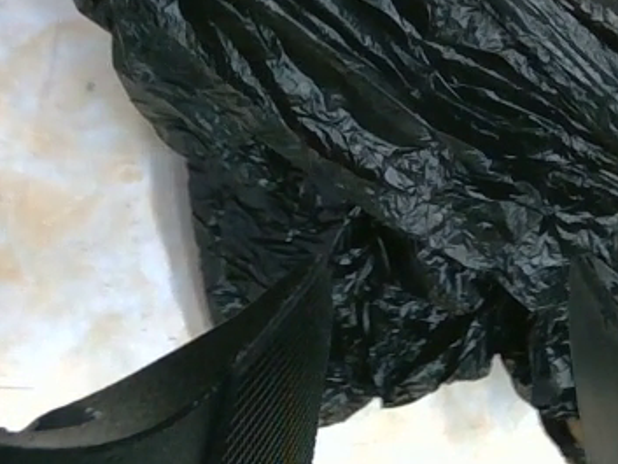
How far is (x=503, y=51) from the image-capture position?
18.3cm

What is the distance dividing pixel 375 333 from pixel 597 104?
0.325ft

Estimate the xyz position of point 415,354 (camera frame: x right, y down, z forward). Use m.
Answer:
(0.035, 0.040, 0.248)

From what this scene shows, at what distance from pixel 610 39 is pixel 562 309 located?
0.09 meters

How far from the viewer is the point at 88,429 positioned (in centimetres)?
7.3

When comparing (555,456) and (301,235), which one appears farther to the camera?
(555,456)

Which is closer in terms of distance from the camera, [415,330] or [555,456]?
[415,330]

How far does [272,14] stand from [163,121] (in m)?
0.05

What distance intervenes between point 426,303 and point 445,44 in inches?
3.40

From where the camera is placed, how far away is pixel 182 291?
0.859 ft

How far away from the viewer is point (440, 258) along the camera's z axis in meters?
0.22

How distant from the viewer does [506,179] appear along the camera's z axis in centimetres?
19.6

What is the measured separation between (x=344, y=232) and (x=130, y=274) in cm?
7.7

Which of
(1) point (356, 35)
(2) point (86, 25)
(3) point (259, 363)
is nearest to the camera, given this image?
(3) point (259, 363)

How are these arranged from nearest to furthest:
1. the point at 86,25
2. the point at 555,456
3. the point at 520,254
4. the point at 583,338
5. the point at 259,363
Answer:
the point at 259,363
the point at 583,338
the point at 520,254
the point at 86,25
the point at 555,456

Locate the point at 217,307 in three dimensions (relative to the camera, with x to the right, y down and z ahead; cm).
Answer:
(-2.7, 2.3, 24.9)

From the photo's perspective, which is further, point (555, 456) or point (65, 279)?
point (555, 456)

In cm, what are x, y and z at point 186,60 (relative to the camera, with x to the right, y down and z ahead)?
(-2.8, -4.1, 18.4)

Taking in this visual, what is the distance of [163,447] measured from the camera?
0.07 m

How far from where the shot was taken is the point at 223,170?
0.22 meters

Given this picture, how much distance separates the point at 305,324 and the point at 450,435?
0.704 ft

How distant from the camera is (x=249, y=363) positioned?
0.10 metres

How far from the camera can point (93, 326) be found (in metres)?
0.25
